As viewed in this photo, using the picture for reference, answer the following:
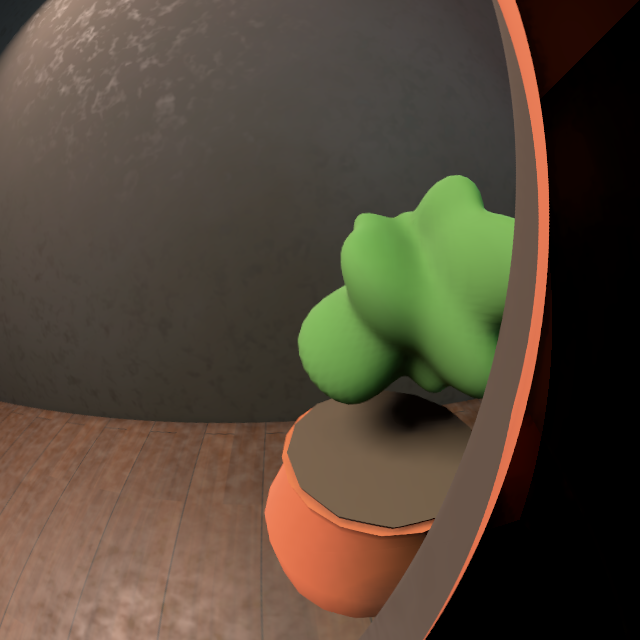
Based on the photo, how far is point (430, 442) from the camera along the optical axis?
23.0 cm

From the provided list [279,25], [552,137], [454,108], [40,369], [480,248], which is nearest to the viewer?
[552,137]

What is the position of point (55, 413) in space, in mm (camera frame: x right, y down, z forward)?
(-1292, 457, 983)

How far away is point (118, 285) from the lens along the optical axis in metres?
0.86

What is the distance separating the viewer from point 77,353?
922mm

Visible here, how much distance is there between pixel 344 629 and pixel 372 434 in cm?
58.5

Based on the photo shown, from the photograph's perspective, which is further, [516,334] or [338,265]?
[338,265]

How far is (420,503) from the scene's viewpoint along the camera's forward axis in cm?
17.1

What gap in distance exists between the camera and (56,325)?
0.87 meters

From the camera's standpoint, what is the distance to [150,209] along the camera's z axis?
79.8cm

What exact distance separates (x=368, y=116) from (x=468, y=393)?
3.059 feet

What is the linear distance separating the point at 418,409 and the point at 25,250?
1.42 m

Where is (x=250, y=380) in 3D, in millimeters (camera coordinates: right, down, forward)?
(-253, 220, 1041)

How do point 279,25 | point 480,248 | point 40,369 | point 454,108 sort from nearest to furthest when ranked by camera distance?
point 480,248 < point 279,25 < point 454,108 < point 40,369

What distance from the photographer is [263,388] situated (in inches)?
41.67

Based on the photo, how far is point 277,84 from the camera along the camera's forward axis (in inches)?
28.02

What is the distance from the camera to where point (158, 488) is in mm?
743

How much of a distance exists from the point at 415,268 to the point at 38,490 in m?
1.29

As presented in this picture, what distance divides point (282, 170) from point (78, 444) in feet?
4.25

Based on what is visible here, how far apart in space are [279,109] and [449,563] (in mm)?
1001

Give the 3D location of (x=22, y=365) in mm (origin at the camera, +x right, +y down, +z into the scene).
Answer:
(-1438, 220, 898)

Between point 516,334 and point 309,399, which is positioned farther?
point 309,399

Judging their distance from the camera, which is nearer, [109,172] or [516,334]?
[516,334]
